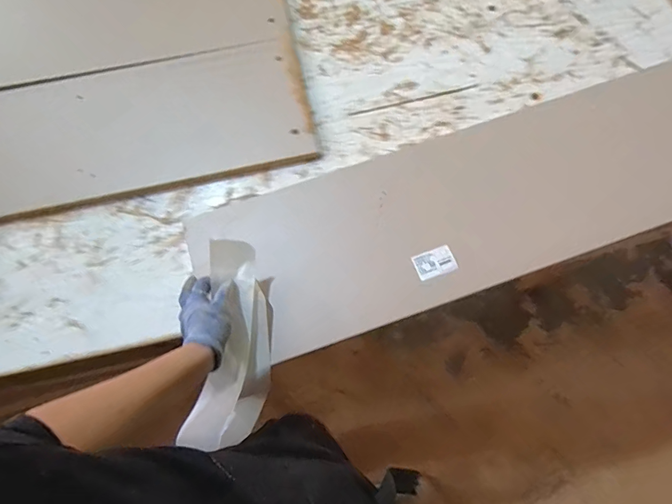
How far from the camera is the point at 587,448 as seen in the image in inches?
44.87

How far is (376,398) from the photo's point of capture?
4.158 ft

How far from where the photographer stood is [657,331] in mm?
1253

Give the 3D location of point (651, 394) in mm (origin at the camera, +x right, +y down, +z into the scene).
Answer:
(902, 409, 1187)

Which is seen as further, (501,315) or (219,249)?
(501,315)

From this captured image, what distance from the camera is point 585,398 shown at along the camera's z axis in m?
1.20

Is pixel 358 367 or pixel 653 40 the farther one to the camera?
pixel 358 367

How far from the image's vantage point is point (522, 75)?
745 millimetres

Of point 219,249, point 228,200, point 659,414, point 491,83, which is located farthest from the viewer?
point 659,414

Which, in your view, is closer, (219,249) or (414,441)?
(219,249)

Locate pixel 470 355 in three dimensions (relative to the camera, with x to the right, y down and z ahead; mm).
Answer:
(421, 323, 1297)

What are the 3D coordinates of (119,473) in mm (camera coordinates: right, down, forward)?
(-113, 116, 216)

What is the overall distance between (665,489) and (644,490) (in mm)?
49

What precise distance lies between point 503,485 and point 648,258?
0.84m

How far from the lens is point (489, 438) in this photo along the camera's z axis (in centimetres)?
118.3

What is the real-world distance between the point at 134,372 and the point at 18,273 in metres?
0.37

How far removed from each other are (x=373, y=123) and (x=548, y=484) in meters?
1.07

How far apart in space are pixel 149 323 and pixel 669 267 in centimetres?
149.4

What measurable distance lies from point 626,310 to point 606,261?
16.2 centimetres

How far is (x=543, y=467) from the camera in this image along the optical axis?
1.13m

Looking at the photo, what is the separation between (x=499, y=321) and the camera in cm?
128.5

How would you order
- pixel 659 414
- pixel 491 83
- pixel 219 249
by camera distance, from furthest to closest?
pixel 659 414, pixel 491 83, pixel 219 249

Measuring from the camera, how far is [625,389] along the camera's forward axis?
47.27 inches
